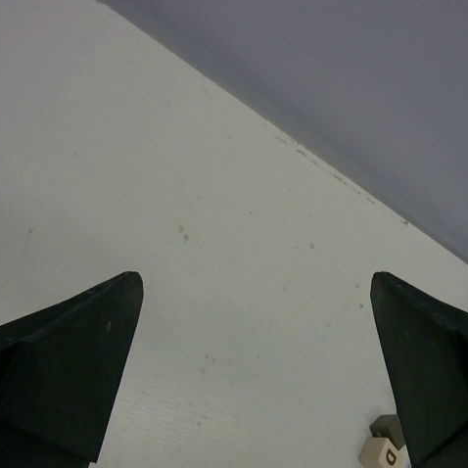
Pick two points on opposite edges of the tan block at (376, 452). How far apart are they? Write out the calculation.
Real size ~ 4.1 cm
Edge pixels: (360, 452), (397, 452)
Size in pixels = 397 - 360 = 37 px
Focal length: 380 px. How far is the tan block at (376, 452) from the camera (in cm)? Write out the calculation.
Distance = focal length * real size / size in pixels = 380 * 4.1 / 37 = 42.1 cm
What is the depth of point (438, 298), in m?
0.651
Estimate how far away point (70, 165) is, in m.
0.371
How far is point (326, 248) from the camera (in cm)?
53.5
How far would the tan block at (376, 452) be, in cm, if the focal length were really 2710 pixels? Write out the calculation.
Distance = focal length * real size / size in pixels = 2710 * 4.1 / 37 = 300.3 cm
